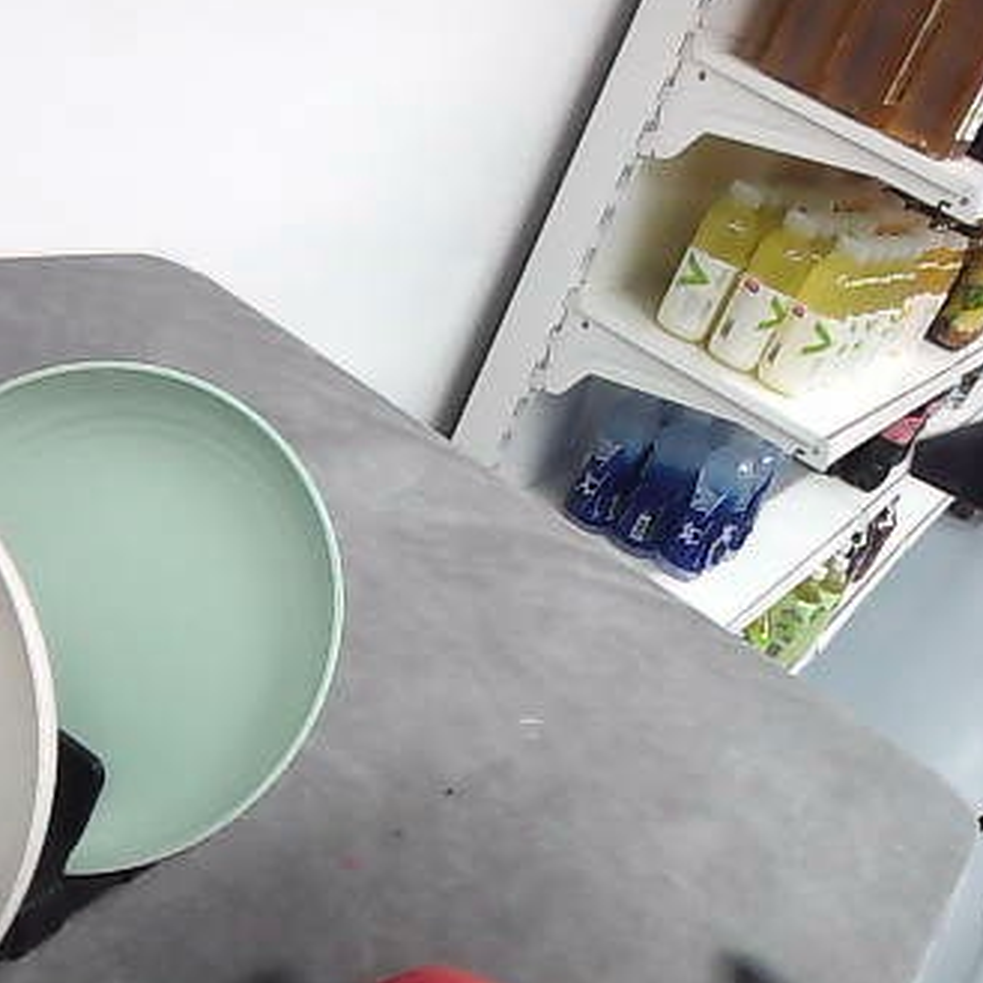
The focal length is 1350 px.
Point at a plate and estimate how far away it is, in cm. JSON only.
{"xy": [162, 521], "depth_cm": 55.4}
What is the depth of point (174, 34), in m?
1.019
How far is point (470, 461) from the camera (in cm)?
106.6
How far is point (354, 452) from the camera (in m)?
0.990
